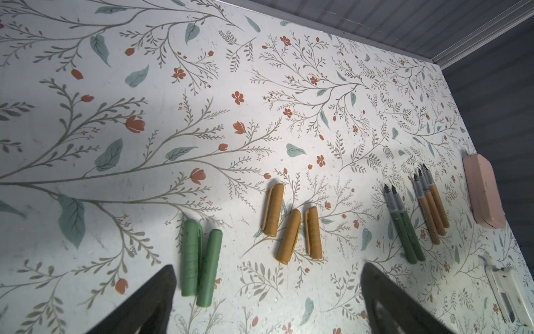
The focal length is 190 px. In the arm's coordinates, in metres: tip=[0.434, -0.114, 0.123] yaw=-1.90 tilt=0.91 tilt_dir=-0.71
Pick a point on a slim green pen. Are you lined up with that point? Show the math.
Slim green pen: at (210, 262)
Spot straight below the gripper: (221, 257)
Offset right in the picture ≈ -0.013 m
Offset up in the picture ≈ -0.002 m
Picture right, in the arm's axes = (cos(yaw), sin(yaw)) = (cos(-1.90), sin(-1.90)) = (-0.323, -0.946)
Picture up, in the arm's axes = (-sin(yaw), cos(yaw)) = (0.946, -0.323)
Move = offset right · picture right + offset up · picture up = -0.013 · (-0.323, -0.946) + (-0.002) · (0.946, -0.323) = (0.002, 0.013) m
Target = tip + move = (0.434, -0.114) + (0.002, 0.013) = (0.436, -0.101) m
Distance to move = √(0.002² + 0.013²) = 0.013 m
Lined up (within 0.02 m)? 0.013 < 0.02, so yes
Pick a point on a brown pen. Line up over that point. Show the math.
Brown pen: at (432, 187)
Spot straight below the gripper: (221, 257)
Offset right in the picture ≈ 0.407 m
Offset up in the picture ≈ 0.106 m
Picture right, in the arm's axes = (cos(yaw), sin(yaw)) = (cos(-1.90), sin(-1.90)) = (-0.323, -0.946)
Picture up, in the arm's axes = (-sin(yaw), cos(yaw)) = (0.946, -0.323)
Move = offset right · picture right + offset up · picture up = 0.407 · (-0.323, -0.946) + 0.106 · (0.946, -0.323) = (-0.031, -0.419) m
Target = tip + move = (0.434, -0.114) + (-0.031, -0.419) = (0.403, -0.533) m
Distance to move = √((-0.031)² + (-0.419)²) = 0.420 m
Lined up to begin with (within 0.02 m)? 0.420 ≥ 0.02, so no
